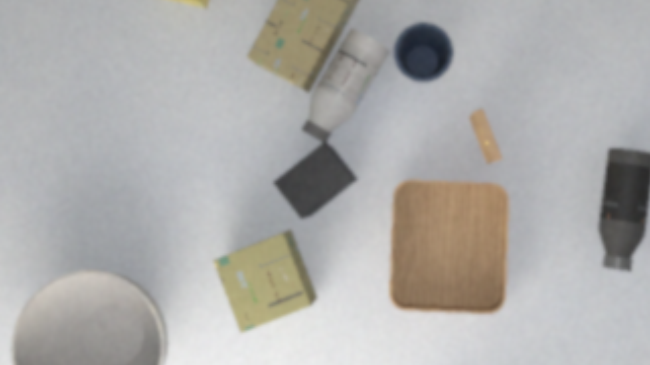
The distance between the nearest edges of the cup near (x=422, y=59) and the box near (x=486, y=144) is 4.8 centimetres.
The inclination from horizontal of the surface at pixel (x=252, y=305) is 0°.
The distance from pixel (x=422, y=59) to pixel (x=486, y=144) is 13.6 centimetres.
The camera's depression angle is 85°.
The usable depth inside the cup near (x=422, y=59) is 6.5 centimetres.
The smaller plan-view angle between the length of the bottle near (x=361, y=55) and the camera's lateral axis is 59°.
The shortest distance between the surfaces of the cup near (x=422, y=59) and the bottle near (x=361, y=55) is 1.0 centimetres.
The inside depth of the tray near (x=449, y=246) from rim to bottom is 3.2 centimetres.
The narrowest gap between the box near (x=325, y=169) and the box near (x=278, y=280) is 2.6 centimetres.
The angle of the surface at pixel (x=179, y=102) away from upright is 90°.
